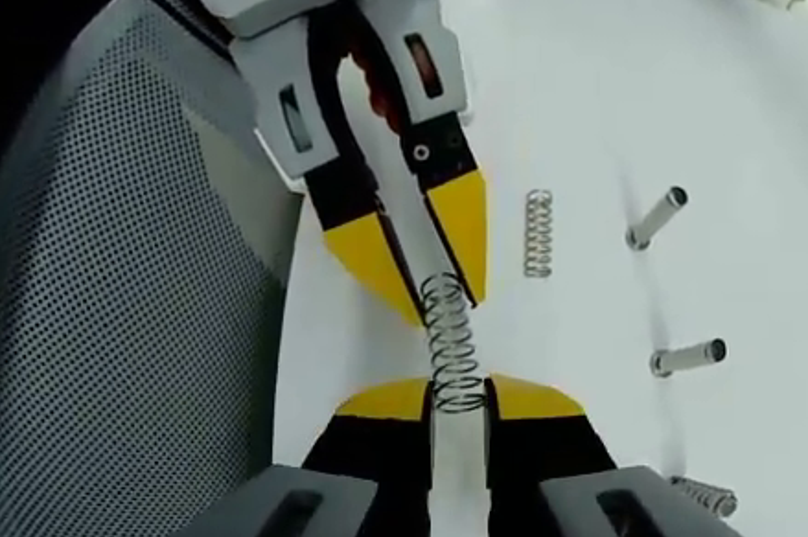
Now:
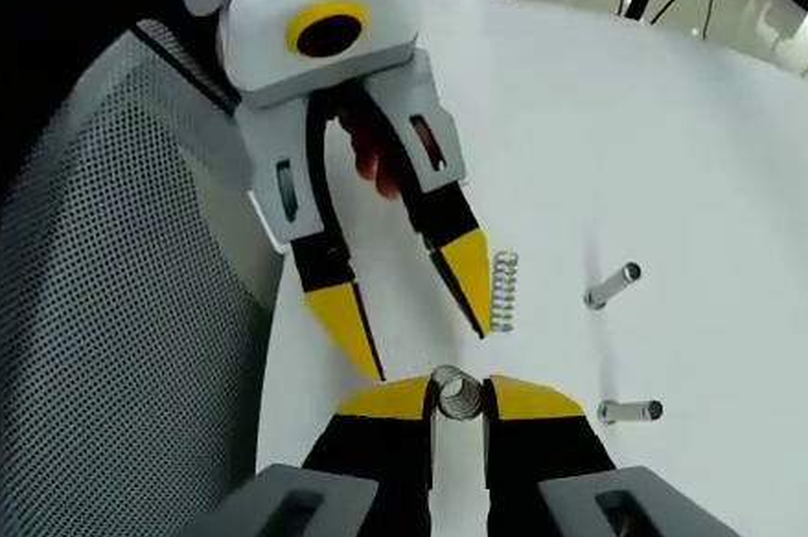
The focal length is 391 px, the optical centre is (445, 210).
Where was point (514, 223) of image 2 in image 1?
[543, 165]
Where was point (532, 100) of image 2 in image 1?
[550, 44]
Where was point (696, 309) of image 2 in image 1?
[742, 249]
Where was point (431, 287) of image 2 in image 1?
hidden
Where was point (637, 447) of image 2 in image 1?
[696, 398]
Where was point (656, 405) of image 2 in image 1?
[718, 344]
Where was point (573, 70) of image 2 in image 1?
[588, 16]
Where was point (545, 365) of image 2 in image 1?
[590, 314]
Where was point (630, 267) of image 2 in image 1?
[675, 192]
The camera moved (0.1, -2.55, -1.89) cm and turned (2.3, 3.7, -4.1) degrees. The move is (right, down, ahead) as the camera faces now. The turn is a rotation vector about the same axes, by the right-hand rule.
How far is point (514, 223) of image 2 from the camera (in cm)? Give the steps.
In image 1: (543, 165)
Lens distortion: small
Without the rotation = (543, 165) rotated by (-2.3, -3.7, 4.1) degrees = (519, 187)
Disparity in y = 187 - 223 = -36 px
Pixels from centre = 187 - 210 = -23 px
Depth = (focal length * move down - pixels from centre * move ahead) / disparity = (391 * (-2.55) - (-23) * (-1.89)) / (-36) = (-997.05 - 43.47) / (-36) = -1040.52 / (-36) = 28.9 cm
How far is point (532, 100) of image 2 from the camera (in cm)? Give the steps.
In image 1: (550, 44)
Lens distortion: too large to triangulate
Depth by eye ~ 34.4 cm
